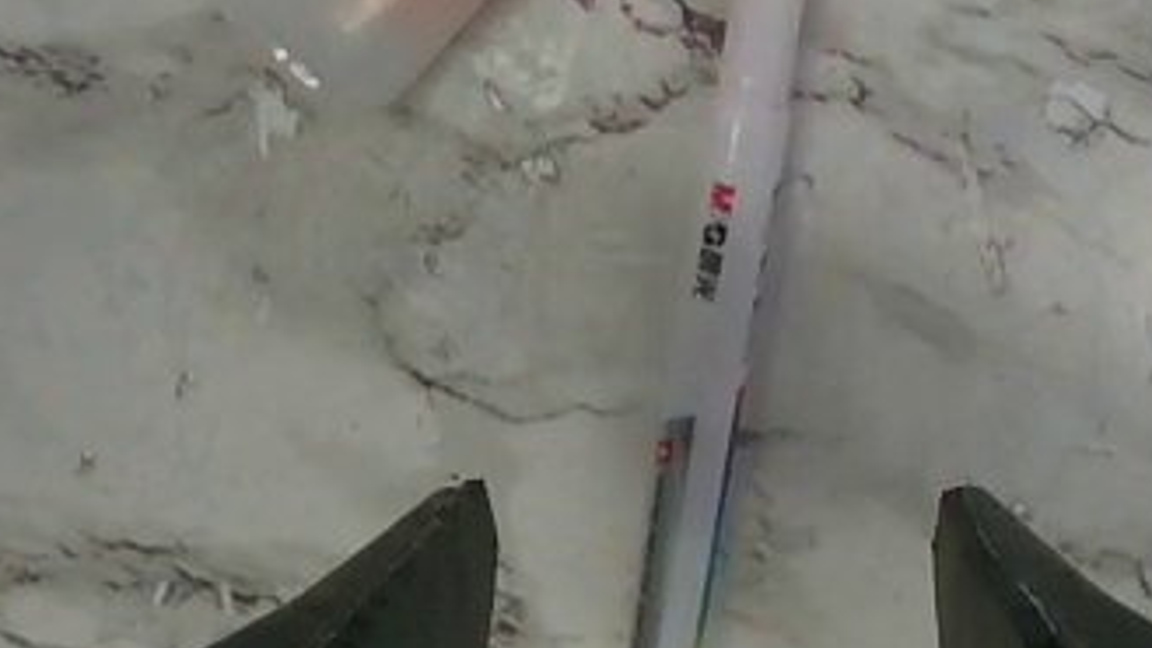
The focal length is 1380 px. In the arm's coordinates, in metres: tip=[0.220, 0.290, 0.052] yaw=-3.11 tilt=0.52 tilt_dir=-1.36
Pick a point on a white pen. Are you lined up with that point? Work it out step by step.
White pen: at (709, 362)
Going straight down, the gripper lands at: (744, 403)
Offset right in the picture: about -0.005 m
Offset up in the picture: about 0.006 m
Picture right, in the arm's axes = (cos(yaw), sin(yaw)) = (cos(-3.11), sin(-3.11)) = (-1.000, -0.032)
Picture up, in the arm's axes = (-sin(yaw), cos(yaw)) = (0.032, -1.000)
Move = offset right * picture right + offset up * picture up = -0.005 * (-1.000, -0.032) + 0.006 * (0.032, -1.000) = (0.005, -0.006) m
Goal = tip + move = (0.220, 0.290) + (0.005, -0.006) = (0.225, 0.284) m
Distance to move = sqrt(0.005^2 + (-0.006)^2) = 0.008 m
Lined up (within 0.02 m)? 0.008 < 0.02, so yes
